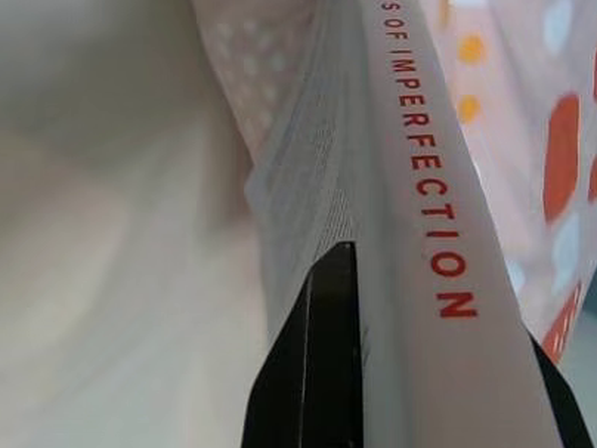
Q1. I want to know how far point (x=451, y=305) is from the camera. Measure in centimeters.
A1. It's roughly 6.9 cm from the lens.

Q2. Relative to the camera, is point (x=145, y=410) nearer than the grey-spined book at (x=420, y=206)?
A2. no

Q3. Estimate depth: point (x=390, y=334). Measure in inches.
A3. It's about 2.7 in away.

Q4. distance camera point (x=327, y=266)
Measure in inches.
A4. The camera is 3.4 in from point (x=327, y=266).

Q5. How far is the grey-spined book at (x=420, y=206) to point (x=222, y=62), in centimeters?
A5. Looks like 15.8 cm.

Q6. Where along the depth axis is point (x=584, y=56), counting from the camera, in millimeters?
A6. It's roughly 278 mm from the lens.

